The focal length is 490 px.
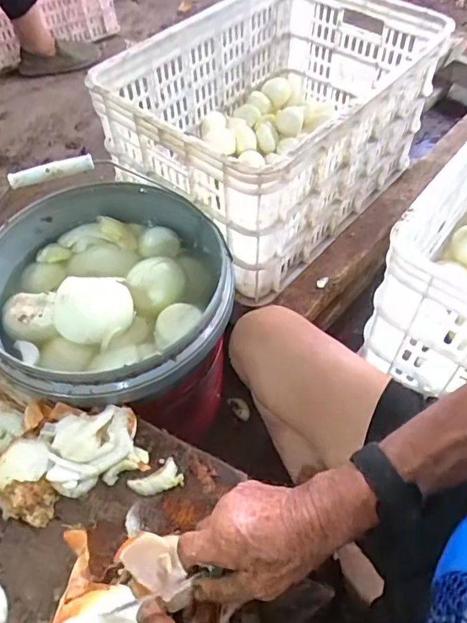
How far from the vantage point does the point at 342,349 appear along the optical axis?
573mm

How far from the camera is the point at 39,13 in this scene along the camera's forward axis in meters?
1.268

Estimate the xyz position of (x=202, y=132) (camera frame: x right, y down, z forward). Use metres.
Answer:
(-0.057, -0.330, 0.896)

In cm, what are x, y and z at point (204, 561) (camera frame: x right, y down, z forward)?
(-2.2, 19.5, 39.6)

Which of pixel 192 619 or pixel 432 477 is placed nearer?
pixel 432 477

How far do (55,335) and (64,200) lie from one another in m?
0.190

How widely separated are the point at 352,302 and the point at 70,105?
92.0 cm

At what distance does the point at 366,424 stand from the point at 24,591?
36.0 cm

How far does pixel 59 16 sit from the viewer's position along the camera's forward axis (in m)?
1.294

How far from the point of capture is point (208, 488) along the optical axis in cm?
50.9

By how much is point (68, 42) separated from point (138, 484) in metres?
1.254

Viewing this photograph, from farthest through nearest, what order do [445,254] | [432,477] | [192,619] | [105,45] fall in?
[105,45], [445,254], [192,619], [432,477]

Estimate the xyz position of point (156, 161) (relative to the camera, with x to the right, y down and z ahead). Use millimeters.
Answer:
(-109, -213, 692)

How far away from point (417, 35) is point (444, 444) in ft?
2.465

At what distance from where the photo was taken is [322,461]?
0.560m

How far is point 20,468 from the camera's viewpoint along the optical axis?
1.640ft

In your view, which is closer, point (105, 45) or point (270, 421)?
point (270, 421)

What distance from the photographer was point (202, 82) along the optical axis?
2.728 feet

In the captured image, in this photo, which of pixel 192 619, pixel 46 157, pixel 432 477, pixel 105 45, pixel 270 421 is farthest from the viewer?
pixel 105 45

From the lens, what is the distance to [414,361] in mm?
613

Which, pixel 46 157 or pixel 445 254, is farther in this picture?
pixel 46 157

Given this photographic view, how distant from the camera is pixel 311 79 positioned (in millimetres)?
982

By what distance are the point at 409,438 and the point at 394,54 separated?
76.4 centimetres
